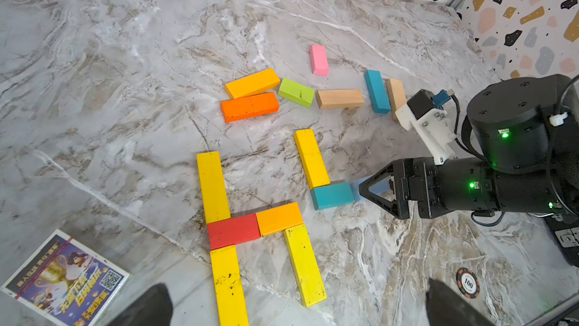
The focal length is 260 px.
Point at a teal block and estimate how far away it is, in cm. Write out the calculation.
Pixel: (377, 90)
Edge pixels: (371, 70), (383, 113)
Span in pixels = √((383 - 371)² + (113 - 70)²) = 45 px
True span ≈ 9.3 cm
Distance from the camera = focal length · true span / span in pixels = 260 · 9.3 / 45 = 53.7 cm
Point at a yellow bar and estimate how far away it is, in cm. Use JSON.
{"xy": [223, 257], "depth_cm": 30.5}
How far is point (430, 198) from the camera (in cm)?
29.1
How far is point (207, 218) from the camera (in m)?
0.318
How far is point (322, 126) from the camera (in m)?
0.450
